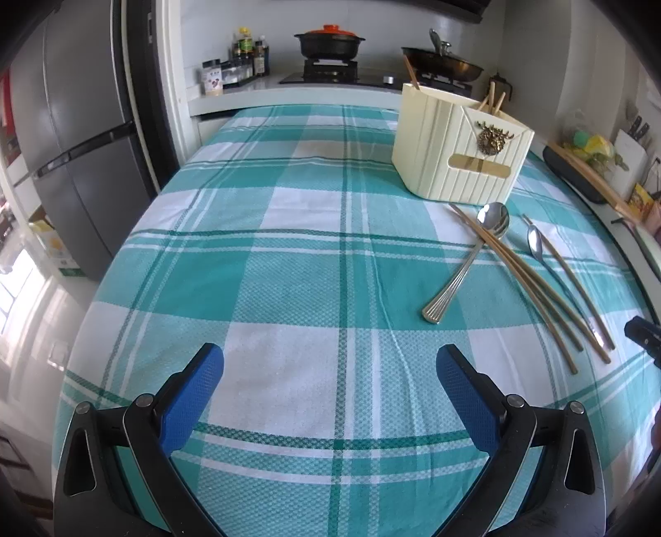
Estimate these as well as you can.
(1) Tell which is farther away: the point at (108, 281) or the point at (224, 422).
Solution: point at (108, 281)
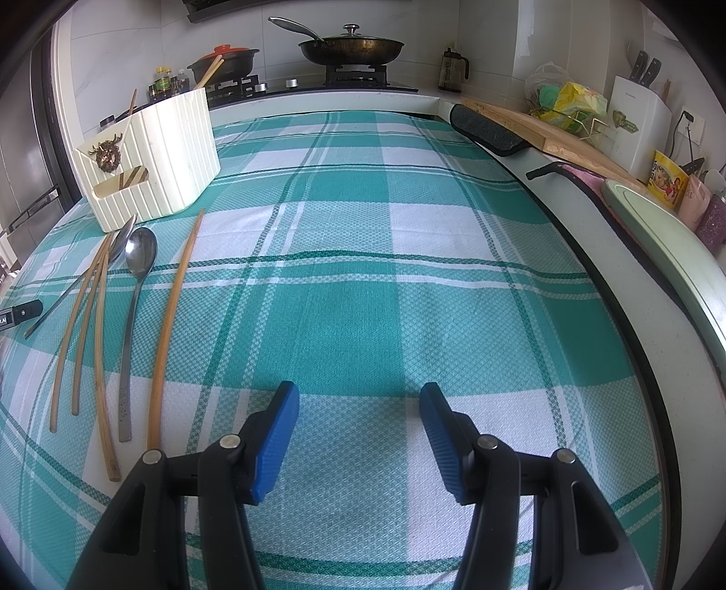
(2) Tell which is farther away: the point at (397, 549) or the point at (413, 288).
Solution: point at (413, 288)
